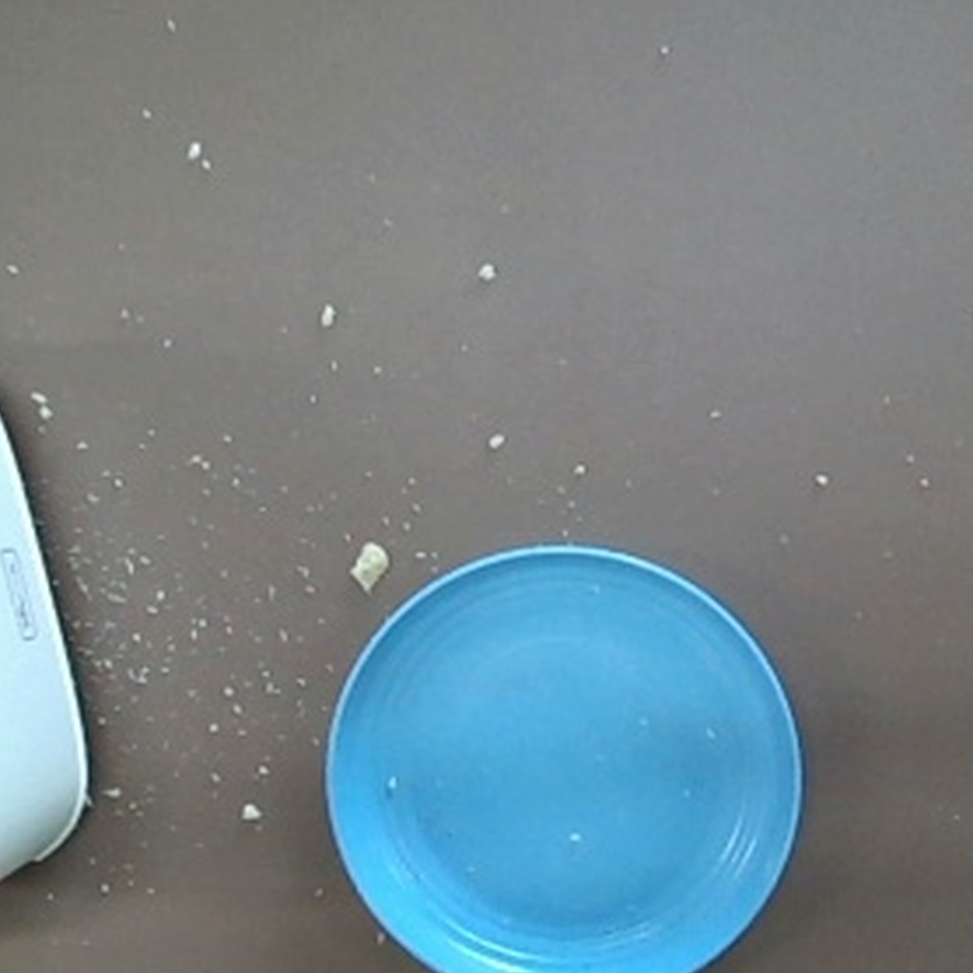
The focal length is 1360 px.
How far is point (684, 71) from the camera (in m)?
0.54
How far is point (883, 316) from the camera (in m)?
0.56
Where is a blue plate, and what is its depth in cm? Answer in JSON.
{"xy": [565, 768], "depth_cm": 58.4}
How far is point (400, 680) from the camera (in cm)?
57.4
